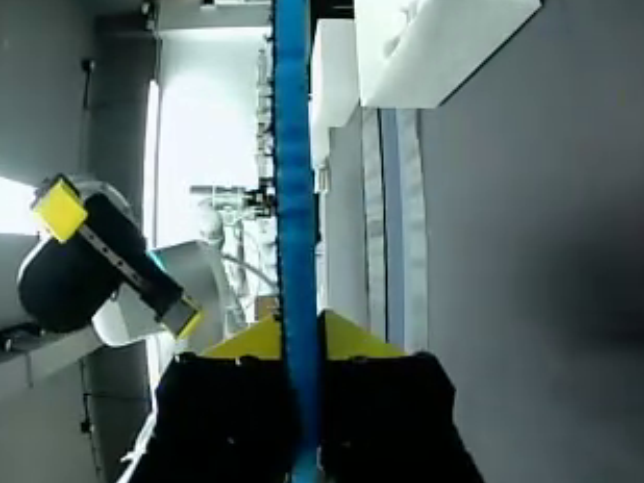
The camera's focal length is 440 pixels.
From the camera's viewpoint, the farther of point column 469, row 103 and point column 595, row 125 is point column 469, row 103.
Measured from the camera, point column 590, row 148 is 1.2 feet away.
Weighing point column 363, row 211 against point column 217, row 169 for camera distance, the nearer is point column 363, row 211.
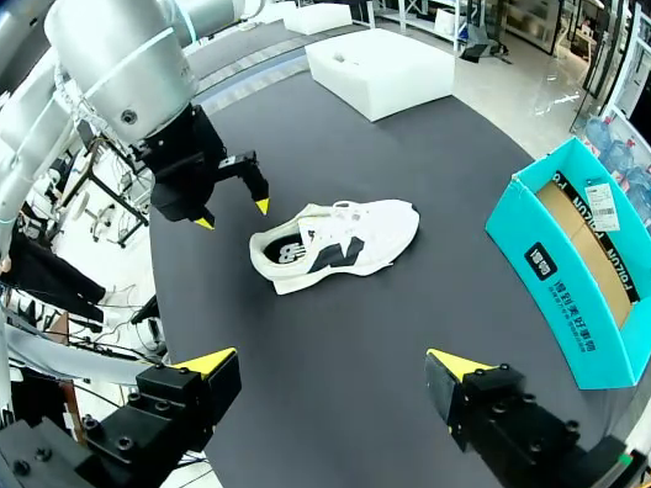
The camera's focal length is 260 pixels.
From the camera's viewpoint, the farther of point column 374, row 435 and point column 448, row 337 is point column 448, row 337.
Measured from the camera, point column 498, row 330 is 1.1 feet away.
Weighing point column 416, row 57 against point column 305, row 259 for camera distance, the nearer is point column 305, row 259.
